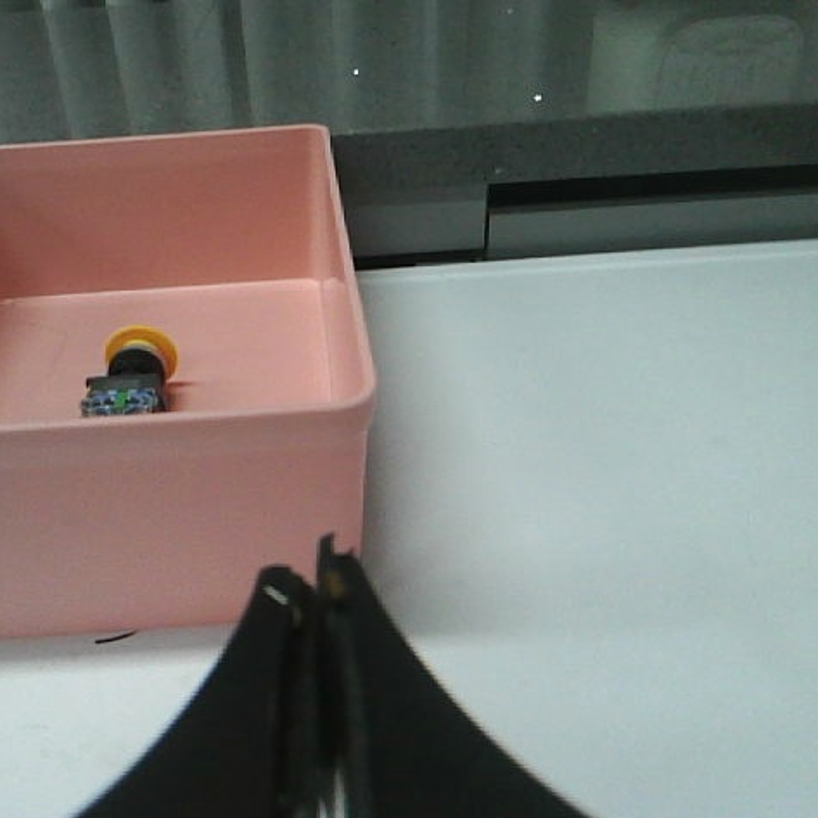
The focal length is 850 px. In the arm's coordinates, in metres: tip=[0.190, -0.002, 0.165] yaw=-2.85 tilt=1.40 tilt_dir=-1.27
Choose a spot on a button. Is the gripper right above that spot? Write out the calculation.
Button: at (128, 372)
Where the gripper would land: below the picture
Gap right in the picture ~ -0.100 m
Gap up in the picture ~ 0.292 m
Picture right, in the arm's axes = (cos(yaw), sin(yaw)) = (cos(-2.85), sin(-2.85)) = (-0.958, -0.287)
Picture up, in the arm's axes = (-sin(yaw), cos(yaw)) = (0.287, -0.958)
Move = gap right * picture right + gap up * picture up = -0.100 * (-0.958, -0.287) + 0.292 * (0.287, -0.958) = (0.180, -0.251) m
Target = tip + move = (0.190, -0.002) + (0.180, -0.251) = (0.370, -0.253) m
Distance to move = sqrt(0.180**2 + (-0.251)**2) = 0.309 m
Lined up (within 0.02 m)? 0.309 >= 0.02, so no
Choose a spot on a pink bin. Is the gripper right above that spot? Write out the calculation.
Pink bin: at (61, 504)
Where the gripper would land: below the picture
Gap right in the picture ~ -0.089 m
Gap up in the picture ~ 0.142 m
Picture right, in the arm's axes = (cos(yaw), sin(yaw)) = (cos(-2.85), sin(-2.85)) = (-0.958, -0.287)
Picture up, in the arm's axes = (-sin(yaw), cos(yaw)) = (0.287, -0.958)
Move = gap right * picture right + gap up * picture up = -0.089 * (-0.958, -0.287) + 0.142 * (0.287, -0.958) = (0.126, -0.110) m
Target = tip + move = (0.190, -0.002) + (0.126, -0.110) = (0.316, -0.112) m
Distance to move = sqrt(0.126**2 + (-0.110)**2) = 0.167 m
Lined up (within 0.02 m)? 0.167 >= 0.02, so no
